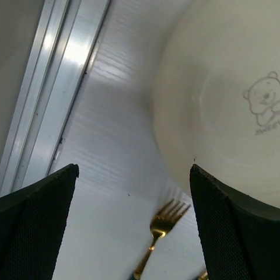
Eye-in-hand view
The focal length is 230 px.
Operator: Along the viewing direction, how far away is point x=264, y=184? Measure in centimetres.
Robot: Around 20.5cm.
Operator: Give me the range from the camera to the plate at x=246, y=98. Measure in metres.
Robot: 0.183m.
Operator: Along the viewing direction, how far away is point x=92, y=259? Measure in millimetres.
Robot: It's 243mm away.
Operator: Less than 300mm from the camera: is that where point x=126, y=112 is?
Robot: yes
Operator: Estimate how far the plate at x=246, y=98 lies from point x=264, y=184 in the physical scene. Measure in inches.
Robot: 3.2in or so.
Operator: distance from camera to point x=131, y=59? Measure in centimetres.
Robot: Looks like 17.7cm.
